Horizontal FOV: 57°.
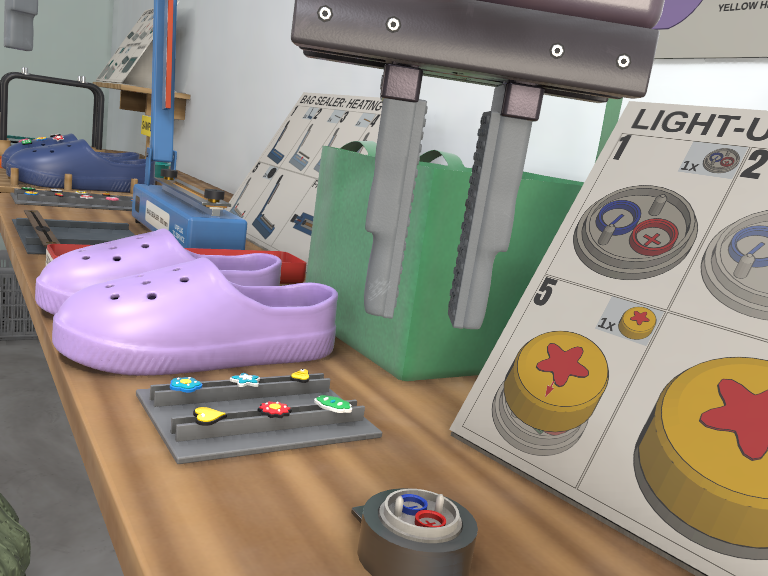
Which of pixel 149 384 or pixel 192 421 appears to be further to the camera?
pixel 149 384

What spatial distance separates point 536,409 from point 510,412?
2.0 cm

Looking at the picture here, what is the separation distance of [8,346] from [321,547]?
2767mm

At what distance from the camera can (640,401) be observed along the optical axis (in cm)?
44.8

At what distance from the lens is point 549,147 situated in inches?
34.94

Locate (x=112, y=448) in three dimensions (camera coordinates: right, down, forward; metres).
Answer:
(-0.169, 0.100, 0.436)

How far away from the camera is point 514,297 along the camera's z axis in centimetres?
66.9

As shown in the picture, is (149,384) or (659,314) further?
(149,384)

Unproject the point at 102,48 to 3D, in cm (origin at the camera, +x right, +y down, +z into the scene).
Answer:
(-126.6, -107.7, 315.4)

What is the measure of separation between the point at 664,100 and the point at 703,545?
20.06 inches

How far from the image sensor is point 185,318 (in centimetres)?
56.3

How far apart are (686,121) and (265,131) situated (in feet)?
4.169

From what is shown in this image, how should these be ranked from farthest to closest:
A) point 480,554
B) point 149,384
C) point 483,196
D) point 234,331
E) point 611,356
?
point 234,331
point 149,384
point 611,356
point 480,554
point 483,196

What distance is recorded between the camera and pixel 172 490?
1.308ft

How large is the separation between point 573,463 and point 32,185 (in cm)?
129.2

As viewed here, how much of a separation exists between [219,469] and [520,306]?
0.825ft

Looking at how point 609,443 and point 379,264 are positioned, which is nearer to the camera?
point 379,264

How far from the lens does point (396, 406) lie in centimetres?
56.8

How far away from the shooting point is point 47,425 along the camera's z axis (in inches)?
84.56

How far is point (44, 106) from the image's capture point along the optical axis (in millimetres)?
3095

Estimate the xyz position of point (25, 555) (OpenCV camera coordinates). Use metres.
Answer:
(-0.577, 0.431, 1.130)

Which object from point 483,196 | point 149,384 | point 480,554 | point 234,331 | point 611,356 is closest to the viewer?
point 483,196

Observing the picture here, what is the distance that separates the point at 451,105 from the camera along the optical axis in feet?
3.471
